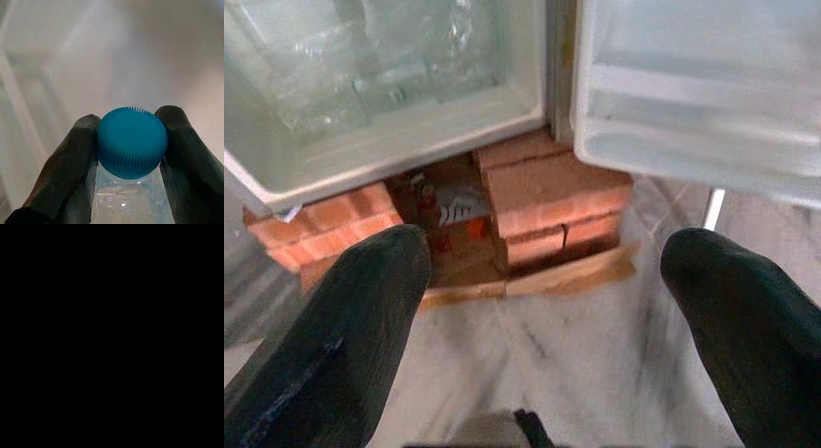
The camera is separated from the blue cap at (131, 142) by 2.9 inches.
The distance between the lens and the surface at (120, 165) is 2.9 inches.
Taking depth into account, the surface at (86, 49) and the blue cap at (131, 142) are 8.1 inches apart.
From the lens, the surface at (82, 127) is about 3.1 inches away.
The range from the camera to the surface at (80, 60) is 10.2 inches.
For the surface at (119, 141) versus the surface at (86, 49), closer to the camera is the surface at (119, 141).
